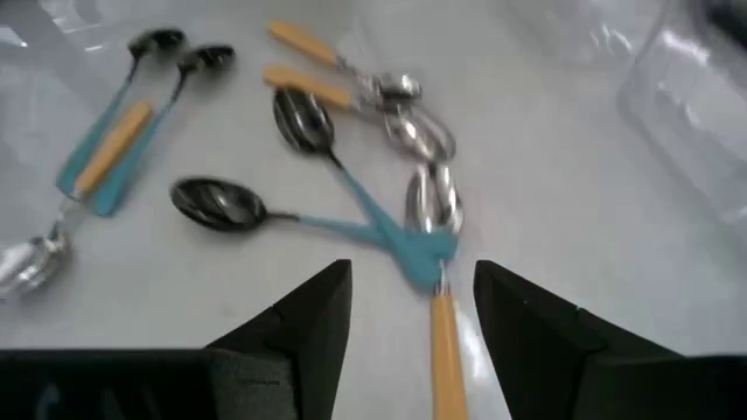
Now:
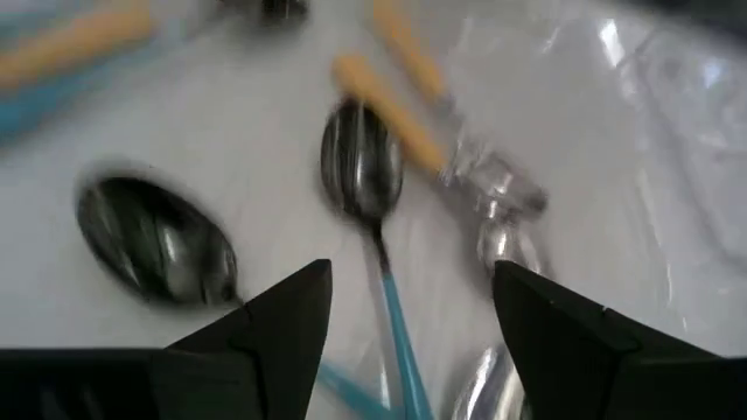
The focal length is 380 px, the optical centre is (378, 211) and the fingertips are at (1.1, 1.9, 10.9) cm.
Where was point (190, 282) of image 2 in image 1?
[243, 213]
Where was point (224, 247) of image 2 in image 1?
[250, 193]
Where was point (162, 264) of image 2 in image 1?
[221, 209]
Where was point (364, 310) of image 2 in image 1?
[339, 194]
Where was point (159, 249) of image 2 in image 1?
[216, 204]
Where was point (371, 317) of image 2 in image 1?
[344, 195]
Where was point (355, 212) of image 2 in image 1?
[310, 148]
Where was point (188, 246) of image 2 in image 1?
[231, 197]
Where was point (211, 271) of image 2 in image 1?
[250, 206]
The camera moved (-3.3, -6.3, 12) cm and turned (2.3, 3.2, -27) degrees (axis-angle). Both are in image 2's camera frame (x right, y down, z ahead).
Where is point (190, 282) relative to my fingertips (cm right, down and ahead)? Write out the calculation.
Match in image 1: (243, 213)
Lens distortion: small
Corrected for the turn = (243, 213) rotated by (-2.3, -3.2, 27) degrees = (230, 160)
Parallax in y = 160 - 282 = -122 px
Pixels from centre = 160 - 211 = -51 px
Depth = (focal length · move down - pixels from centre · move ahead) / parallax = (380 · (-6.3) - (-51) · 12) / (-122) = (-2394 - (-612)) / (-122) = -1782 / (-122) = 14.6 cm
Right of the camera = (x - centre x) · depth / focal length = (190 - 378) · 14.6 / 380 = -7.2 cm
Down from the camera = (y - centre y) · depth / focal length = (282 - 211) · 14.6 / 380 = 2.7 cm
From the fingertips = (right, down, depth) - fingertips = (-7.2, 2.7, 14.6) - (1.1, 1.9, 10.9) = (-8.3, 0.8, 3.7) cm
Would closing now pinch that exact spot? no
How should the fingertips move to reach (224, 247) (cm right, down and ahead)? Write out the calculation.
Match in image 1: (250, 193)
Lens distortion: small
Corrected for the turn = (250, 193) rotated by (-2.3, -3.2, 27) degrees = (246, 146)
Parallax in y = 146 - 247 = -101 px
Pixels from centre = 146 - 211 = -65 px
Depth = (focal length · move down - pixels from centre · move ahead) / parallax = (380 · (-6.3) - (-65) · 12) / (-101) = (-2394 - (-780)) / (-101) = -1614 / (-101) = 16.0 cm
Right of the camera = (x - centre x) · depth / focal length = (224 - 378) · 16.0 / 380 = -6.5 cm
Down from the camera = (y - centre y) · depth / focal length = (247 - 211) · 16.0 / 380 = 1.5 cm
From the fingertips = (right, down, depth) - fingertips = (-6.5, 1.5, 16.0) - (1.1, 1.9, 10.9) = (-7.6, -0.4, 5.1) cm
Would closing now pinch that exact spot? no
